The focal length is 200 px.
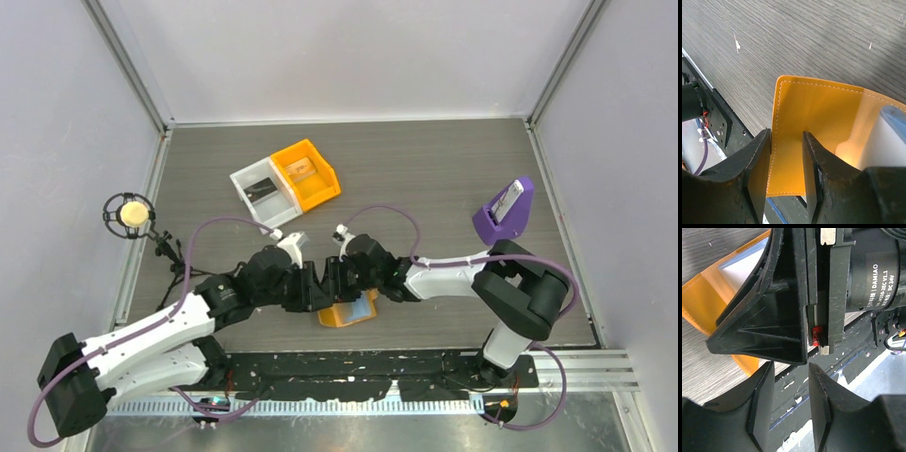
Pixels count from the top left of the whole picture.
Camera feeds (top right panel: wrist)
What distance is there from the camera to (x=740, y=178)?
6.6cm

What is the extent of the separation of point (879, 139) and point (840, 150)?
0.107 feet

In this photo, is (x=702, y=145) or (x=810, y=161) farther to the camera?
(x=702, y=145)

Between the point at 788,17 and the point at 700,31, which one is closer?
the point at 788,17

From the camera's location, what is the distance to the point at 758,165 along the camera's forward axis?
3.82 inches

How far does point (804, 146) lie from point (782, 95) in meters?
0.04

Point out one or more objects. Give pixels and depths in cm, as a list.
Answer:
- white card (889, 140): 12.4 cm

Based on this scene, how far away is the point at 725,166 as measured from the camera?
0.08 metres

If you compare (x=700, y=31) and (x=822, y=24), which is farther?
(x=700, y=31)

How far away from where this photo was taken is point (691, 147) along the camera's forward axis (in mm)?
547

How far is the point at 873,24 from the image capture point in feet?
0.40

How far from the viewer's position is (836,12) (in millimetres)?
137

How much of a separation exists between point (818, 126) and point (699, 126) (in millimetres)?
362

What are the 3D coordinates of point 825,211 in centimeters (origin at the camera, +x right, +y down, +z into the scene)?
(1.0, 3.1, 6.4)

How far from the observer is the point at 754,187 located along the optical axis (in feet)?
0.28

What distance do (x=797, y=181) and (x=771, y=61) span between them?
0.381 ft

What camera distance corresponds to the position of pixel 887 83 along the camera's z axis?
4.92 inches

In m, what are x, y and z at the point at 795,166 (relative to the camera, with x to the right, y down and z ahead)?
(0.002, 0.043, 0.157)
